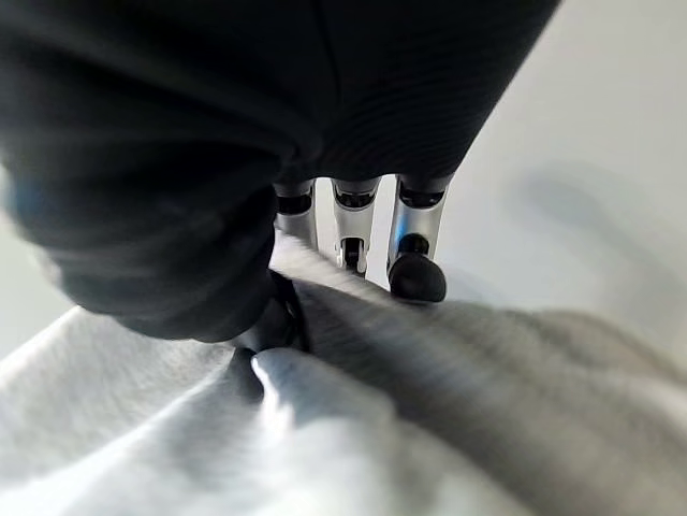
Question: Tell me how far it is between the point at 528,36 and the point at 384,166. Answer in cm. Roughly is fine. Number only.
Answer: 4

Question: which of the point at 142,301 and the point at 384,166 does the camera see from farther away
Answer: point at 384,166

Question: Next, the distance between the point at 384,485 and the point at 300,126. Answer in cm. Roughly is fine. Number only.
Answer: 8

Question: Say whether the point at 339,146 sits closer to the lens than the point at 528,36 does. (yes/no)
Answer: no

Question: How far is the point at 300,126 from where the picture was taken? Answer in cm. Roughly is fine. Number only.
Answer: 6

Question: I want to know how far the point at 384,485 is from the camera. Answer in cm. Roughly is fine. Number only.
Answer: 8

